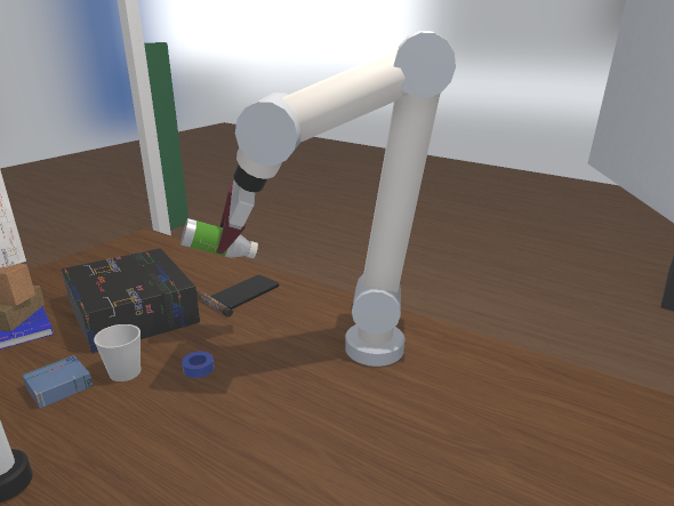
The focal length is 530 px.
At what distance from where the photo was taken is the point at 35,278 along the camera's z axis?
4.174 ft

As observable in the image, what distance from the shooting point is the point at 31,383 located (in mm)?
861

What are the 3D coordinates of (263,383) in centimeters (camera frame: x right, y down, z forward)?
(-12.9, 22.9, 91.5)

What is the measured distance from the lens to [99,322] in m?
0.977

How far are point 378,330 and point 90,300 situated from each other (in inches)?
21.50

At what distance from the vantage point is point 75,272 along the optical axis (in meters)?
1.110

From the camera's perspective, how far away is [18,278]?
102.5cm

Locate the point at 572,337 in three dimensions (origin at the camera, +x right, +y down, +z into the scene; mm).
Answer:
(1099, 395, 2429)

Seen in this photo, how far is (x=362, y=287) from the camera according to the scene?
0.943 metres

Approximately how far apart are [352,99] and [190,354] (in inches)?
21.01

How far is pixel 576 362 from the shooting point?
224.6 cm

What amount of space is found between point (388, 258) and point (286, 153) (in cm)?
26.6

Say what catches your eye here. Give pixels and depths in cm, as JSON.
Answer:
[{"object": "bottle", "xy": [211, 240], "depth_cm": 92.6}, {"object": "box", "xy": [57, 380], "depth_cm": 86.8}]

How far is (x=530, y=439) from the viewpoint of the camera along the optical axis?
79.7 cm

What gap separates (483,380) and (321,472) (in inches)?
14.01
